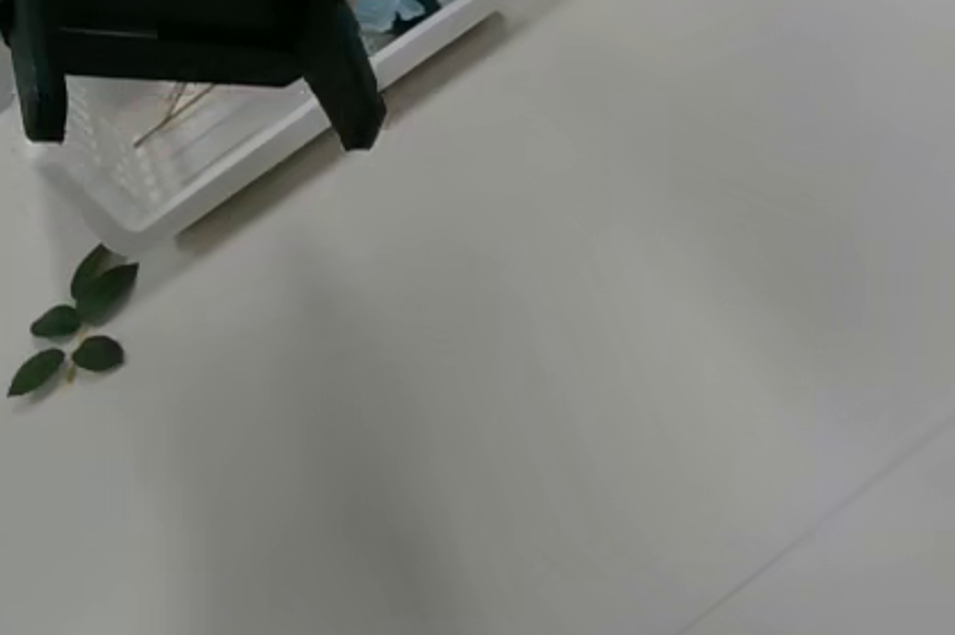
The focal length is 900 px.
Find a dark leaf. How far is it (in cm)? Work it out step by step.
Pixel: (39, 368)
Edges: (13, 395), (58, 350)
Size in pixels = sqrt((58 - 13)^2 + (395 - 350)^2) = 64 px
True size ≈ 4.2 cm
Depth = focal length * true size / size in pixels = 900 * 4.2 / 64 = 59.1 cm
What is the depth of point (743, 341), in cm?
42.4
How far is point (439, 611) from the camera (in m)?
0.40
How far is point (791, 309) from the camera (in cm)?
42.4
